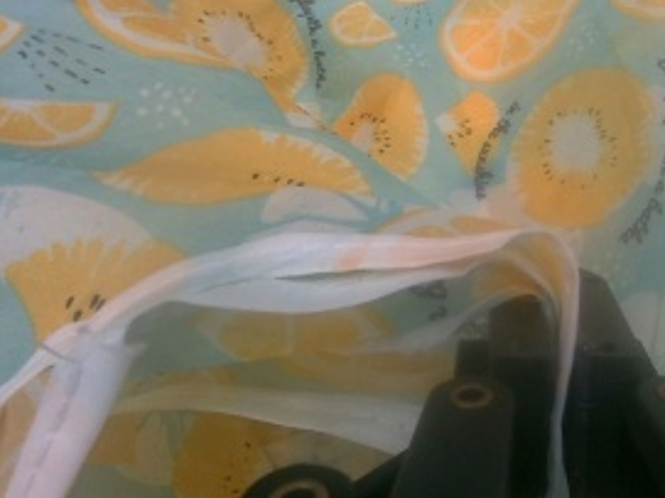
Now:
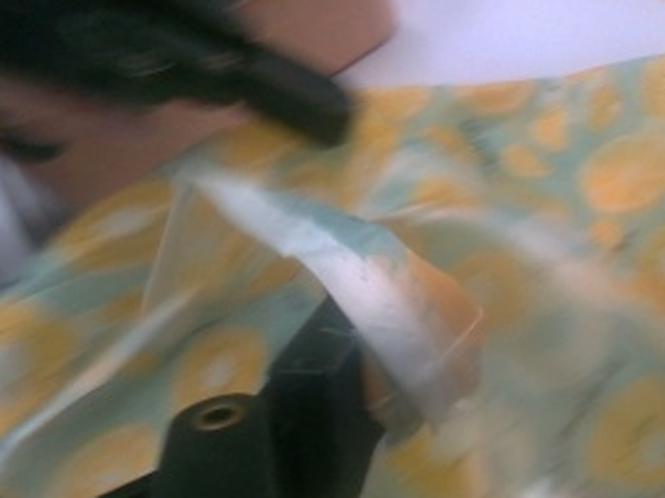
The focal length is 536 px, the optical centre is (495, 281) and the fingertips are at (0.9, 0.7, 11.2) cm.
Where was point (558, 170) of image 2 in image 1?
[412, 30]
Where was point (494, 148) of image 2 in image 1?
[323, 9]
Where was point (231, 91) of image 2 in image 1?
out of view
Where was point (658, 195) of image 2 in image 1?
[549, 41]
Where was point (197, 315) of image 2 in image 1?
out of view
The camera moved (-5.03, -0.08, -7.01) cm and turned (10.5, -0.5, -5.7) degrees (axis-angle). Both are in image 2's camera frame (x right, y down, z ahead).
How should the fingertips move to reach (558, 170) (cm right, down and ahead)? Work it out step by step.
Same point in image 1: (412, 30)
Lens distortion: small
Corrected for the turn = (412, 30) rotated by (-10.5, 0.5, 5.7) degrees = (441, 135)
Parallax in x = 441 - 558 = -117 px
Pixels from centre = 441 - 495 = -54 px
Depth = (focal length * move right - pixels from centre * move ahead) / parallax = (536 * (-5.03) - (-54) * (-7.01)) / (-117) = (-2696.08 - 378.54) / (-117) = -3074.62 / (-117) = 26.3 cm
Right of the camera = (x - centre x) * depth / focal length = (558 - 495) * 26.3 / 536 = 3.1 cm
Down from the camera = (y - centre y) * depth / focal length = (170 - 281) * 26.3 / 536 = -5.4 cm
From the fingertips = (right, down, depth) - fingertips = (3.1, -5.4, 26.3) - (0.9, 0.7, 11.2) = (2.2, -6.1, 15.1) cm
Between the fingers? no
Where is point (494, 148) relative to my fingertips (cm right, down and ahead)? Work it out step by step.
Same point in image 1: (323, 9)
Lens distortion: small
Corrected for the turn = (323, 9) rotated by (-10.5, 0.5, 5.7) degrees = (362, 110)
Parallax in x = 362 - 494 = -132 px
Pixels from centre = 362 - 495 = -133 px
Depth = (focal length * move right - pixels from centre * move ahead) / parallax = (536 * (-5.03) - (-133) * (-7.01)) / (-132) = (-2696.08 - 932.33) / (-132) = -3628.41 / (-132) = 27.5 cm
Right of the camera = (x - centre x) * depth / focal length = (494 - 495) * 27.5 / 536 = -0.1 cm
Down from the camera = (y - centre y) * depth / focal length = (148 - 281) * 27.5 / 536 = -6.8 cm
From the fingertips = (right, down, depth) - fingertips = (-0.1, -6.8, 27.5) - (0.9, 0.7, 11.2) = (-1.0, -7.5, 16.3) cm
Between the fingers? no
